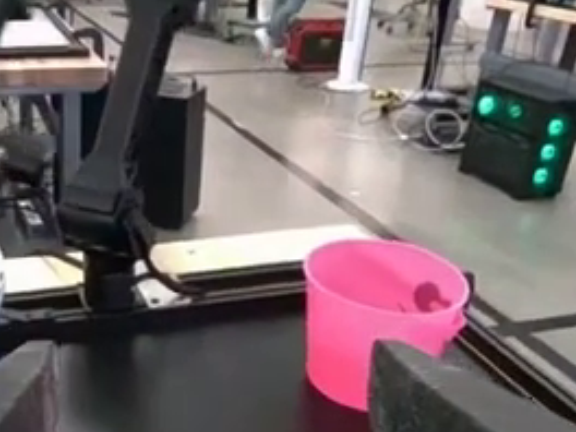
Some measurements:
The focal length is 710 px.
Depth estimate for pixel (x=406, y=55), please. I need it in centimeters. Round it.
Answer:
564
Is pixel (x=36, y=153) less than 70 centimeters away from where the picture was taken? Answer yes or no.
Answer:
yes
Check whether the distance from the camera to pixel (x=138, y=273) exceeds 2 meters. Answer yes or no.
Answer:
no
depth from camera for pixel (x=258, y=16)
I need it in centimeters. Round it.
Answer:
567
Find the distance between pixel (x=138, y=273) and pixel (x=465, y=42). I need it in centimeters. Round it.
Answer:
448
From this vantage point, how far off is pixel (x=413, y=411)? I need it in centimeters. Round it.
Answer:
9
